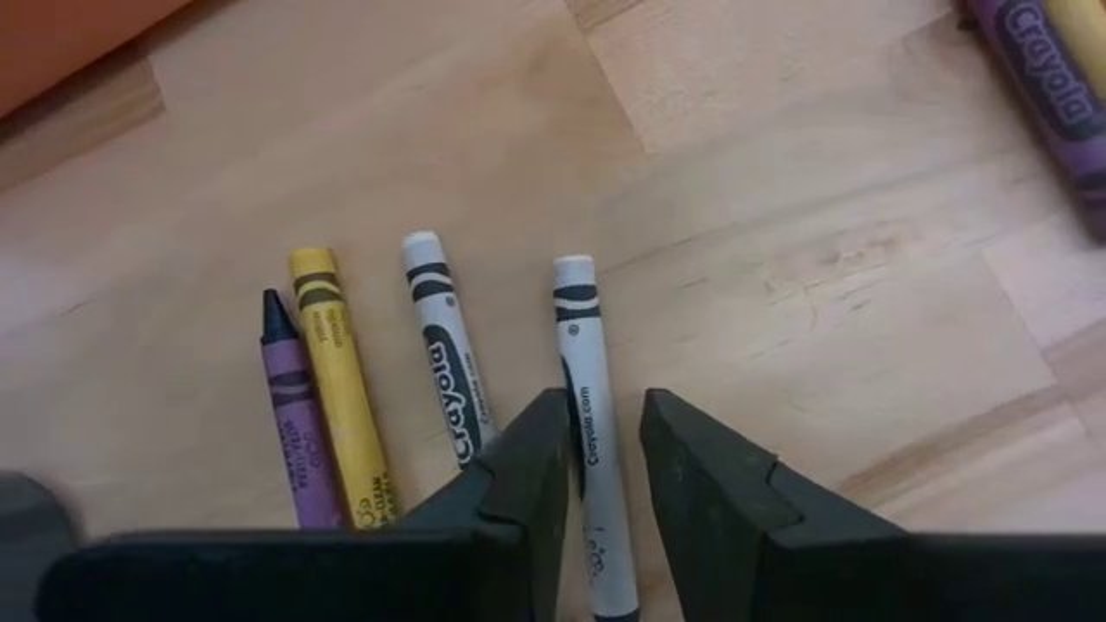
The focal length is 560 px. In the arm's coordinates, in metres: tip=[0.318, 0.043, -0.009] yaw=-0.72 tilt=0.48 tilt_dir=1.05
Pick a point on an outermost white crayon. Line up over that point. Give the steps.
Outermost white crayon: pixel (579, 337)
Going straight down, the gripper lands at: (609, 413)
Error right in the picture ≈ -0.005 m
Error up in the picture ≈ 0.014 m
Picture right, in the arm's axes = (cos(yaw), sin(yaw)) = (cos(-0.72), sin(-0.72)) = (0.752, -0.659)
Picture up, in the arm's axes = (-sin(yaw), cos(yaw)) = (0.659, 0.752)
Move = error right × picture right + error up × picture up = -0.005 × (0.752, -0.659) + 0.014 × (0.659, 0.752) = (0.005, 0.014) m
Goal = tip + move = (0.318, 0.043) + (0.005, 0.014) = (0.323, 0.057) m
Distance to move = √(0.005² + 0.014²) = 0.015 m
Lined up already (within 0.02 m)? 0.015 < 0.02, so yes
